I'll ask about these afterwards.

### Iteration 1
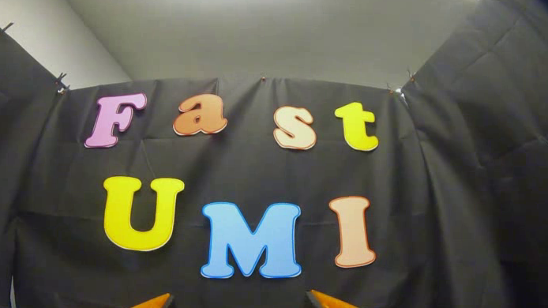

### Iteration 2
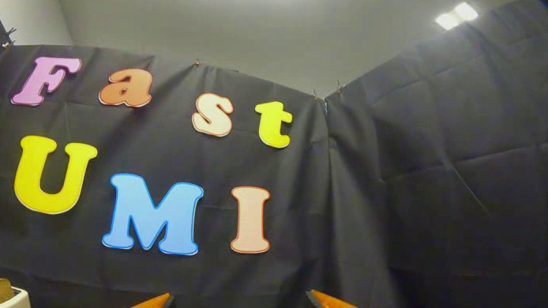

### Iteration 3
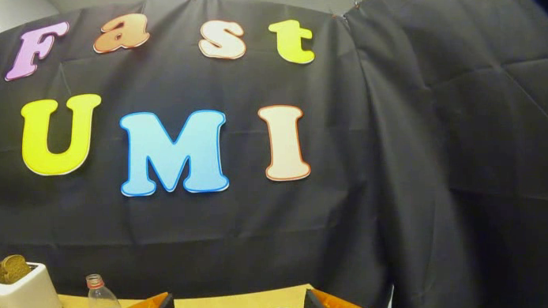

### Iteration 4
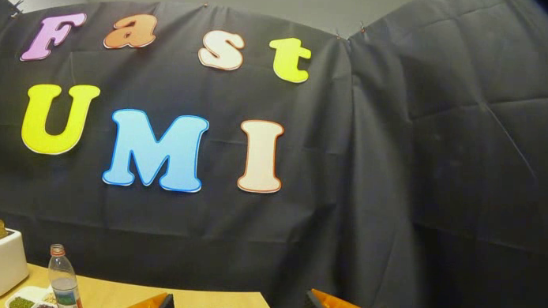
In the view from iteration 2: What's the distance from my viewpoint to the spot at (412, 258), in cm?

68.9 centimeters.

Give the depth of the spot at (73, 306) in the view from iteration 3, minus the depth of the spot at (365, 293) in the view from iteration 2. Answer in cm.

-32.8 centimeters.

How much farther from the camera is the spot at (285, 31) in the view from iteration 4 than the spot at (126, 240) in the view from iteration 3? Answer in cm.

43.5 centimeters.

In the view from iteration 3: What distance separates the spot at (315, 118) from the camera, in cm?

90.8 centimeters.

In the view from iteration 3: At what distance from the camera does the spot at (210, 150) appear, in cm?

77.4 centimeters.

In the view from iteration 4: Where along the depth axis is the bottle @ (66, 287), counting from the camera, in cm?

29.5 centimeters.

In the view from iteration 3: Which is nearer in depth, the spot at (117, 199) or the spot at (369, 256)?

The spot at (117, 199).

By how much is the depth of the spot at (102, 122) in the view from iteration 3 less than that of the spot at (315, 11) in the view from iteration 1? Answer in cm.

102.3 centimeters.

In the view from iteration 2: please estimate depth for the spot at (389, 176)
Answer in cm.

89.8 centimeters.

